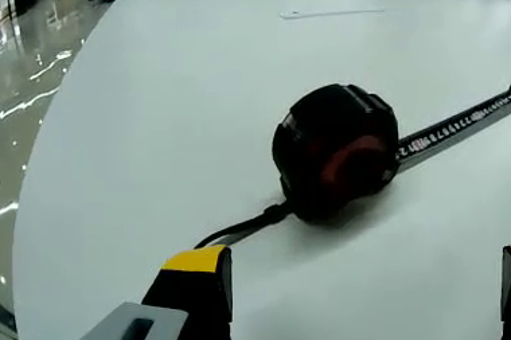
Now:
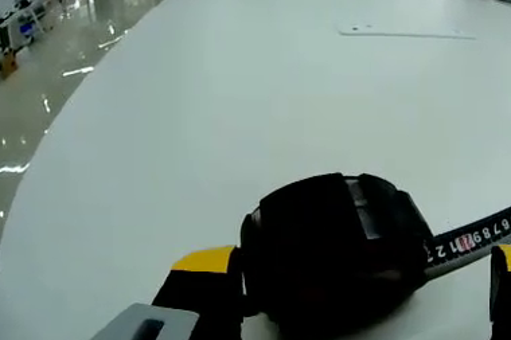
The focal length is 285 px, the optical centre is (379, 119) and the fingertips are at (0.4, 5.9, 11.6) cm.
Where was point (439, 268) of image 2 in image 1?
[403, 164]
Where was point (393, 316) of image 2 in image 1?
[376, 198]
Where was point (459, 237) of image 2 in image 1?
[414, 141]
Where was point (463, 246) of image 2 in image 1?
[418, 147]
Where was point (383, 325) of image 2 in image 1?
[373, 209]
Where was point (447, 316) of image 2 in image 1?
[418, 203]
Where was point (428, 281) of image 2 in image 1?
[398, 174]
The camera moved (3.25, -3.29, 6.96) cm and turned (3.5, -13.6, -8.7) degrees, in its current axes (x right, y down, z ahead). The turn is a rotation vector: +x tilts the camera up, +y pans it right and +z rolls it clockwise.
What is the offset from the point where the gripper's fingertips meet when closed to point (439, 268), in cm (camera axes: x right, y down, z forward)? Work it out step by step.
In image 1: (403, 164)
Lens distortion: too large to triangulate
Estimated depth ≈ 16.2 cm
Right of the camera ≈ 3.8 cm
Down from the camera ≈ 9.5 cm
Offset = (right, down, depth) - fingertips = (3.8, 9.5, 16.2) - (0.4, 5.9, 11.6) = (3.4, 3.6, 4.6) cm
Is that point where the fingertips would close? no
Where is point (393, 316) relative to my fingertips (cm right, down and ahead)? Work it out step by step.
In image 1: (376, 198)
Lens distortion: too large to triangulate
Estimated depth ≈ 13.5 cm
Right of the camera ≈ 0.8 cm
Down from the camera ≈ 11.3 cm
Offset = (right, down, depth) - fingertips = (0.8, 11.3, 13.5) - (0.4, 5.9, 11.6) = (0.4, 5.4, 1.9) cm
Is that point where the fingertips would close? no
